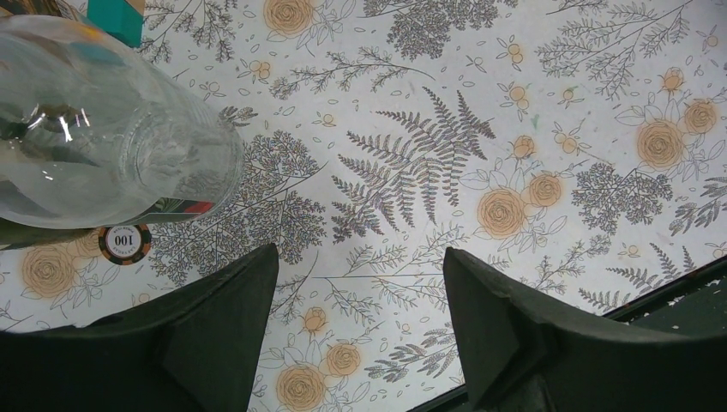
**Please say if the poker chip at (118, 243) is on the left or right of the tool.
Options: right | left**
left

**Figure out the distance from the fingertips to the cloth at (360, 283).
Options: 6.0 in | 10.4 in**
6.0 in

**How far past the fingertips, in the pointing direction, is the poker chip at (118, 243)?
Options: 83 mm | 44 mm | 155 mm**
83 mm

